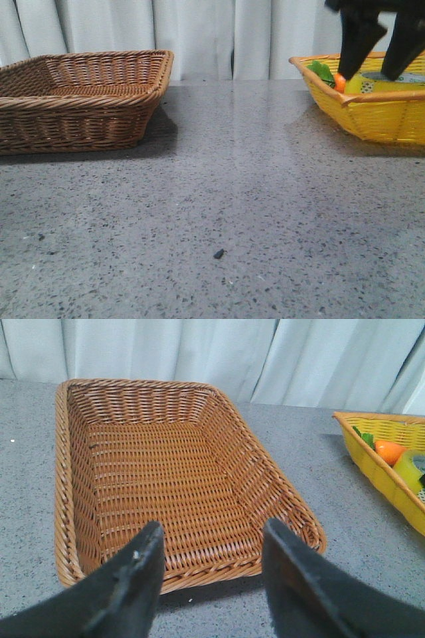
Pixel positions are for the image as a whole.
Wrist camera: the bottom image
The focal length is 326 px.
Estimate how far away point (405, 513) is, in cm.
45.3
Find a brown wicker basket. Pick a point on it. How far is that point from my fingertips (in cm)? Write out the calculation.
Where the fingertips would meet: pixel (211, 558), depth ≈ 11.6 cm
Brown wicker basket: pixel (178, 575), depth ≈ 25.1 cm
Ahead = object depth − fingertip depth = 25.1 − 11.6 = 13.5 cm
Right of the fingertips ≈ -2.6 cm
Down from the fingertips ≈ 5.1 cm
Total distance = √(ahead² + right² + down²) = √(13.5² + (-2.6)² + 5.1²) = 14.7 cm
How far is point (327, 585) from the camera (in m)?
0.070
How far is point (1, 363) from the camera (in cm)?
50.5
